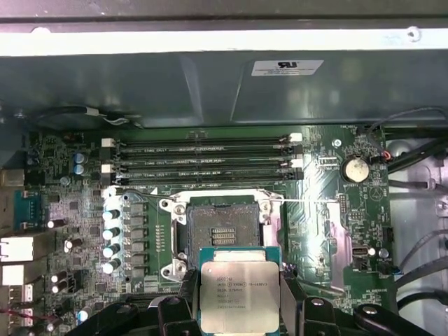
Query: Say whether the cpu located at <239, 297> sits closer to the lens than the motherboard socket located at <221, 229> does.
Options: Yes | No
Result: Yes
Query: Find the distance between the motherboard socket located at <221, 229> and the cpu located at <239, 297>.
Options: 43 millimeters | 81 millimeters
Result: 81 millimeters
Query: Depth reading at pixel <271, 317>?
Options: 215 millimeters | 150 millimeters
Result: 150 millimeters
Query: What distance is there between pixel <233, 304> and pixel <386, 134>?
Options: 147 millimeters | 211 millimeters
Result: 211 millimeters
